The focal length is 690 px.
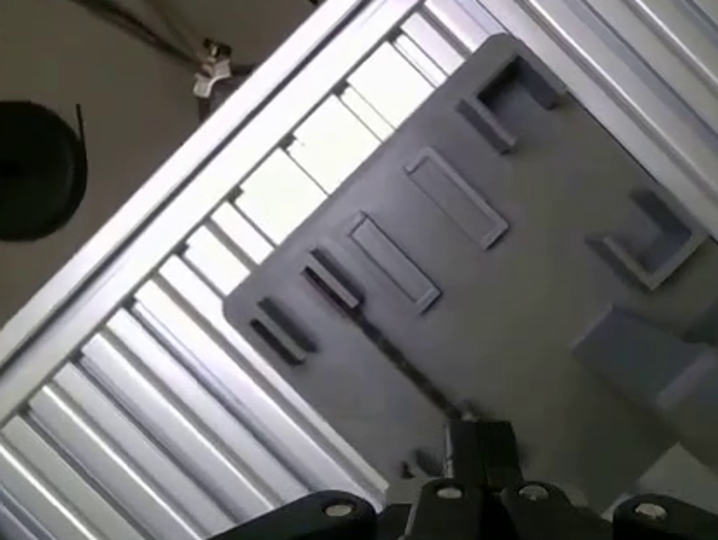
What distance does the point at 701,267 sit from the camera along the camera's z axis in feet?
1.108

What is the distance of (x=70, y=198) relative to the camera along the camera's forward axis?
1.150m

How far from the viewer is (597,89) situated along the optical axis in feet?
1.121

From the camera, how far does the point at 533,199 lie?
0.341 meters

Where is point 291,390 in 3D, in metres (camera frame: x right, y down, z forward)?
(-0.035, 0.063, 0.366)

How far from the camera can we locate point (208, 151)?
1.184ft

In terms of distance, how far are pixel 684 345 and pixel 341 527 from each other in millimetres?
169

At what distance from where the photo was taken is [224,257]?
0.364m

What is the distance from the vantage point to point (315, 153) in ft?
1.173

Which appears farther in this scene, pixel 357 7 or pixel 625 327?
pixel 357 7

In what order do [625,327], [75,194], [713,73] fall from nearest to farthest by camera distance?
[625,327], [713,73], [75,194]

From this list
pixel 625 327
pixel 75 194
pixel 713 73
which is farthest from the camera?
pixel 75 194

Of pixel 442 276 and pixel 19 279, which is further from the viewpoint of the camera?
pixel 19 279

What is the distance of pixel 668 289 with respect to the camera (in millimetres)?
340

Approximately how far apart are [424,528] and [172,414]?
29.4 cm

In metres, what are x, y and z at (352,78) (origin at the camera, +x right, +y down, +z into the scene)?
(-0.003, -0.099, 0.353)

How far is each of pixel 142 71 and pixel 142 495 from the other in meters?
0.917

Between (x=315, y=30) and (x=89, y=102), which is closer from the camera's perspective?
(x=315, y=30)

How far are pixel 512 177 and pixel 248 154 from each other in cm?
13.7

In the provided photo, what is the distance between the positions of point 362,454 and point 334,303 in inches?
3.33

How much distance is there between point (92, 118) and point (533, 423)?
1.016 m

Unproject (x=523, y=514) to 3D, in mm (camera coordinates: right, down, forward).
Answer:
(26, 38, 106)

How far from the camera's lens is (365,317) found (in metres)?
0.351
